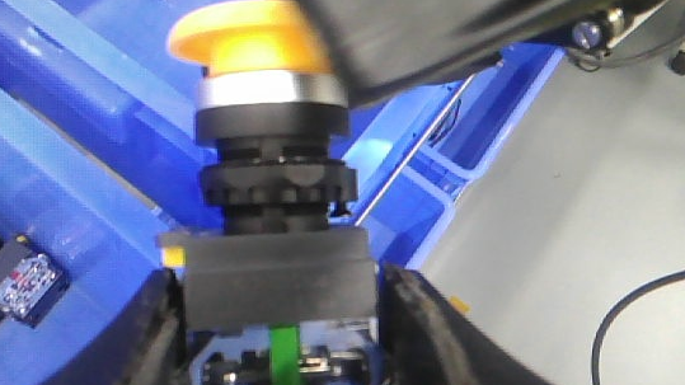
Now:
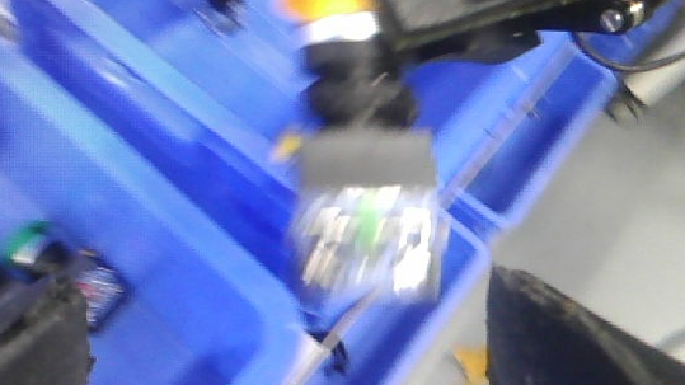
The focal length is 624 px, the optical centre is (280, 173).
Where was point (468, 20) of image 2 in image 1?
moved
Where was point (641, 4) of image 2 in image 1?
moved
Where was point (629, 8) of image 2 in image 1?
moved
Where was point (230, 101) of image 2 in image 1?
[177, 66]
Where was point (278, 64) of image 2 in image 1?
hidden
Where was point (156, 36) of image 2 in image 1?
out of view
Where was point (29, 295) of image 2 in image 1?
on the gripper
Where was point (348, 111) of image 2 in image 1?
moved
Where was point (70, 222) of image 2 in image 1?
[3, 207]
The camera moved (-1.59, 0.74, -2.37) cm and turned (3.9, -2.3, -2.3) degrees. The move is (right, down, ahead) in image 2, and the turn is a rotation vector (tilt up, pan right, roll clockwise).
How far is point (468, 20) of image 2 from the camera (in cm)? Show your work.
In image 1: it moved, so can't triangulate
Estimated depth ≈ 15.5 cm
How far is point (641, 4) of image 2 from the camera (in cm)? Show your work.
In image 1: it moved, so can't triangulate
Estimated depth ≈ 15.8 cm
